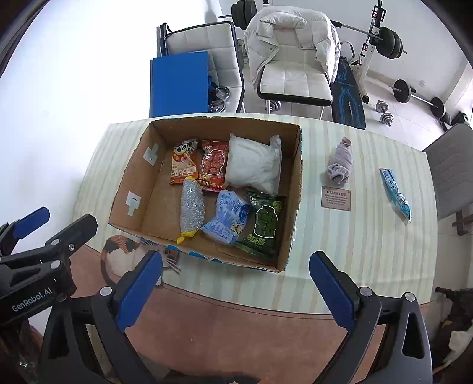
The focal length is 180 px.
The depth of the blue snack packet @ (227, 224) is 32.0 centimetres.
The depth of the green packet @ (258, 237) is 29.3 centimetres.
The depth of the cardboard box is 39.9 centimetres.
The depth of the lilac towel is 33.3 centimetres.
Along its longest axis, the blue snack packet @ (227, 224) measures 9.2 centimetres.
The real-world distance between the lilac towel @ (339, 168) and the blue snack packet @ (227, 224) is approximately 25.6 centimetres.
